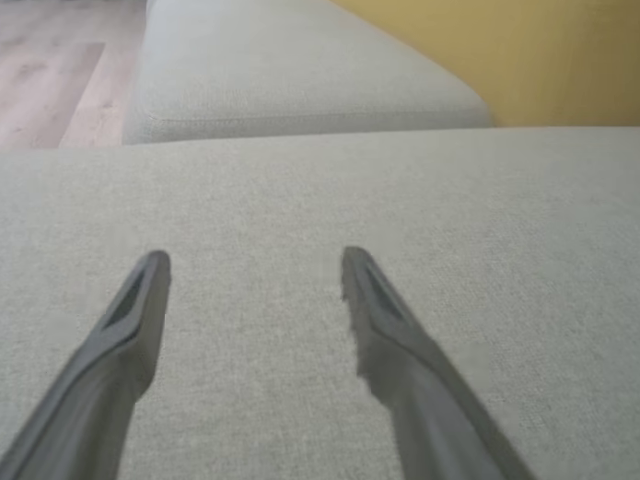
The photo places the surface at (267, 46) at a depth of 29.9 in.
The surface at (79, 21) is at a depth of 95.9 in.
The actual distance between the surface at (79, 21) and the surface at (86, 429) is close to 120.2 in.
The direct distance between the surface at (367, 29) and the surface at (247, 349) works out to 36.2 in.
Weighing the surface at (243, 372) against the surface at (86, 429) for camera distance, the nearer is the surface at (86, 429).
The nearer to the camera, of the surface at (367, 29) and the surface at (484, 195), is the surface at (484, 195).
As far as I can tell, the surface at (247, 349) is 9.3 in from the camera.
